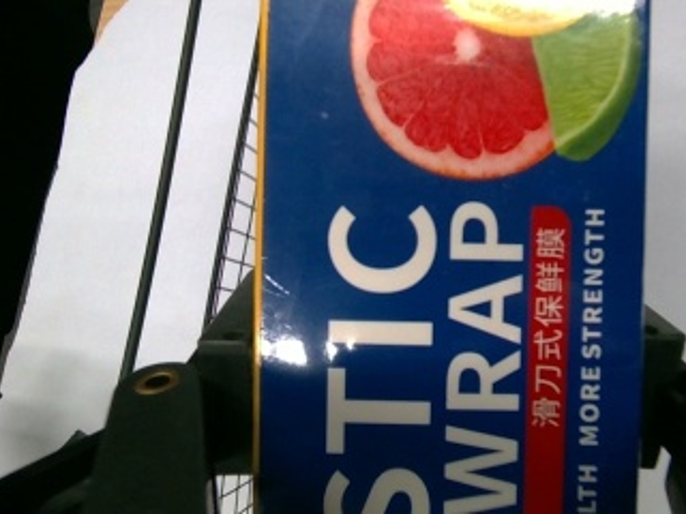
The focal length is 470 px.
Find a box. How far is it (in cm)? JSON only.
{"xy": [449, 307], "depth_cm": 5.7}
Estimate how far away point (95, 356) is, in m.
0.306
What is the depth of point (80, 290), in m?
0.321
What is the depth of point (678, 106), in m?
0.223
